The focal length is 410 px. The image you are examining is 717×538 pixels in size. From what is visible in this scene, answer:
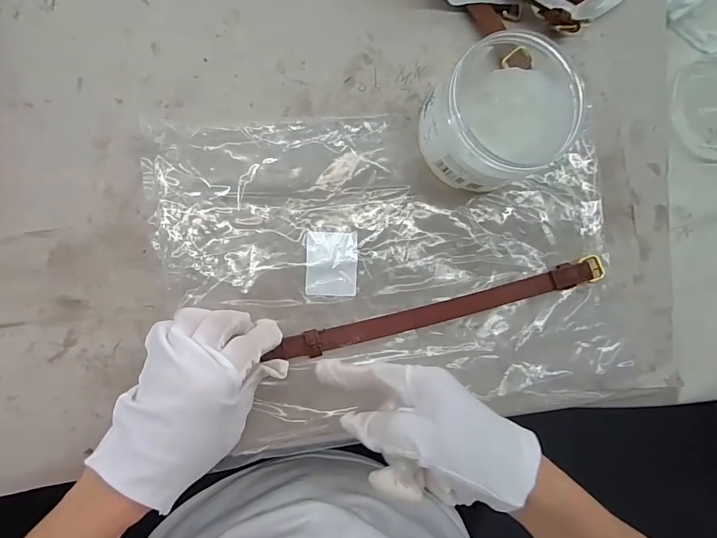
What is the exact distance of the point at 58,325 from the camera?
26.5cm

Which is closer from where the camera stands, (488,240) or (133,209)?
(133,209)

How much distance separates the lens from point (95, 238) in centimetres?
27.8

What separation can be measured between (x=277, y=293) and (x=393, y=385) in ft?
0.360

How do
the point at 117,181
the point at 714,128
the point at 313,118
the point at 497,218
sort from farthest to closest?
the point at 714,128 → the point at 497,218 → the point at 313,118 → the point at 117,181

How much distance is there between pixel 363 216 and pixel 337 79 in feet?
0.370

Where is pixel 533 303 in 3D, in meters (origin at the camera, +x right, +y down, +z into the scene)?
(0.143, 0.028, 0.353)

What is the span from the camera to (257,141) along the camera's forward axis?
0.975 ft

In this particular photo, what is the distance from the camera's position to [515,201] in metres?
0.358

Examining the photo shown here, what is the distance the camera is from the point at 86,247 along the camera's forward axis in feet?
0.905

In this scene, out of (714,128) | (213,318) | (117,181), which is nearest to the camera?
(213,318)

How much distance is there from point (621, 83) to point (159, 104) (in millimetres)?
391

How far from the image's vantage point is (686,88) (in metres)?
0.416

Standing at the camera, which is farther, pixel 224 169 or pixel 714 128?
pixel 714 128

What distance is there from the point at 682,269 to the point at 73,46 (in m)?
0.559

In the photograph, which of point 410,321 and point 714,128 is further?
point 714,128

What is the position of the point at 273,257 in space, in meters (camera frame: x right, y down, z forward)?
(-0.065, -0.008, 0.304)

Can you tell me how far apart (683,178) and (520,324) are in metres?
0.219

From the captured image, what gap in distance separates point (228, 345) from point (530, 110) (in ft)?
0.925

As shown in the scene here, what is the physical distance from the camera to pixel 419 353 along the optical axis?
0.326 m

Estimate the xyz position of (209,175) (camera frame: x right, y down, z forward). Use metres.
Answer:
(-0.112, -0.070, 0.297)

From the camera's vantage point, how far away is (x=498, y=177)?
306mm

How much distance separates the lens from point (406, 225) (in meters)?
0.335
